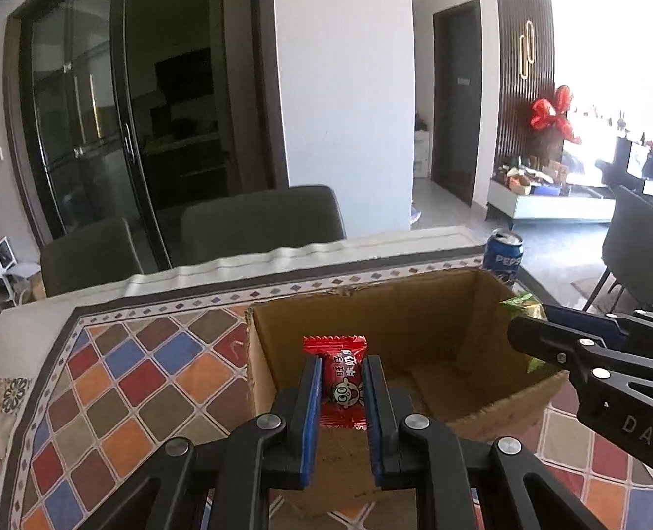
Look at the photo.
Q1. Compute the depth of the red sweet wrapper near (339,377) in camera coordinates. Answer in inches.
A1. About 4.5 in

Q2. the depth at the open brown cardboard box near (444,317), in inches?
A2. About 11.7 in

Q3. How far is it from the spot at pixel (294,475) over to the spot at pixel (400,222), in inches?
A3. About 61.2 in

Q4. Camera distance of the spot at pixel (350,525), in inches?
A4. About 7.9 in

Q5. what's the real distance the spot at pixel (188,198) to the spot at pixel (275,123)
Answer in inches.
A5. About 90.3 in

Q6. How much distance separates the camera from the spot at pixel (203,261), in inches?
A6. About 25.3 in

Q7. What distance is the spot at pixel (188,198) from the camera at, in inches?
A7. About 120.5 in

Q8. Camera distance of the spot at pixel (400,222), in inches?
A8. About 60.5 in

